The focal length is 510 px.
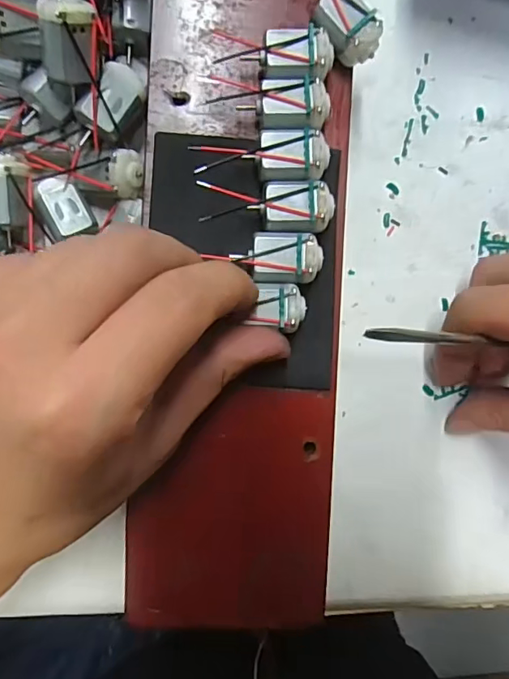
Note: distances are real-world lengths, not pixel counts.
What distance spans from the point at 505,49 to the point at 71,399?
0.256 meters

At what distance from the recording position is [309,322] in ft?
0.691

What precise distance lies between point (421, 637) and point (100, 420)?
4.435ft

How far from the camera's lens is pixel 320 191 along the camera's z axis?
194 mm

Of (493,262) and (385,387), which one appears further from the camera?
(385,387)

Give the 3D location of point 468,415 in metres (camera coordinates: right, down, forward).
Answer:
(0.097, 0.034, 0.231)

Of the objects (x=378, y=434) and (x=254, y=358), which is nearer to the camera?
(x=254, y=358)

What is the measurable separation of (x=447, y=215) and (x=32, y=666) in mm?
355

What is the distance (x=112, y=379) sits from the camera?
13.0cm

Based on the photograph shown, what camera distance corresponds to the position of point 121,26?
0.657ft

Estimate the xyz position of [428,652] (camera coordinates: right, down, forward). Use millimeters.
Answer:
(410, 739, 1198)

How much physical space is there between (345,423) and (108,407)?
0.456ft

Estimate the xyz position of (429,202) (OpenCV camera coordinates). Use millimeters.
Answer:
(83, -65, 241)

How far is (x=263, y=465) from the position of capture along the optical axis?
0.687 feet

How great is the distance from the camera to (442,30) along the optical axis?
0.241m

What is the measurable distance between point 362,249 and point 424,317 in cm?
4.4

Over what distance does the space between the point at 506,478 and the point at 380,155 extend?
0.542ft

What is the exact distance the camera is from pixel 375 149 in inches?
9.40

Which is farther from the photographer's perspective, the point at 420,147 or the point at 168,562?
the point at 420,147

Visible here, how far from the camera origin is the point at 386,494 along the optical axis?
0.785ft

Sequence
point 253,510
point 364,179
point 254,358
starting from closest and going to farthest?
point 254,358, point 253,510, point 364,179

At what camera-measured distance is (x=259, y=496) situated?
20.9cm

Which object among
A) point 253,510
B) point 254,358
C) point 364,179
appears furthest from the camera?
point 364,179
